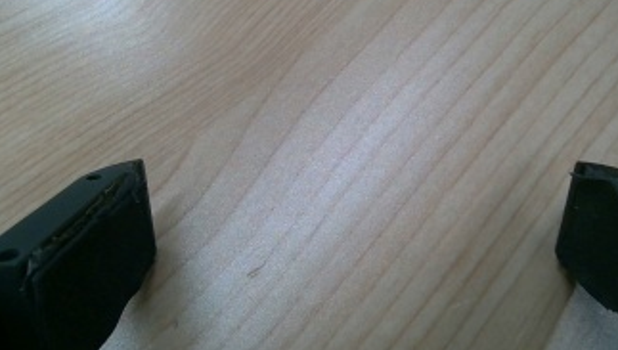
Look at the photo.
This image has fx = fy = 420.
Give me the depth of point (504, 243). -> approximately 9.5 centimeters
How far into the scene is point (85, 132), counting from the camera? -> approximately 10.9 centimeters
Which one is farther, camera-wise: point (75, 218) or point (257, 270)? -> point (257, 270)
Depth reading at point (427, 255)? -> approximately 9.4 centimeters
